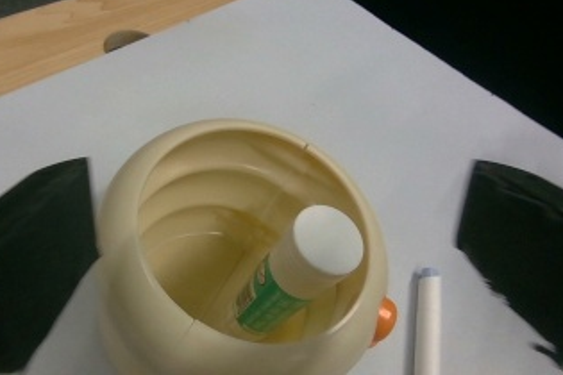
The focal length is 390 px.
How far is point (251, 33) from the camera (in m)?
0.362
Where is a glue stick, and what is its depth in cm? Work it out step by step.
Location: (317, 254)
Edge pixels: (270, 251), (316, 297)
Apparent size = √((316 − 270)² + (297 − 251)²) = 65 px
Physical size ≈ 2.2 cm
Depth = focal length × physical size ÷ apparent size = 390 × 2.2 ÷ 65 = 13.2 cm
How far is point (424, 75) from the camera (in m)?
0.394
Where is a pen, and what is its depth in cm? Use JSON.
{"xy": [429, 281], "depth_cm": 23.4}
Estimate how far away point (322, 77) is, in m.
0.348
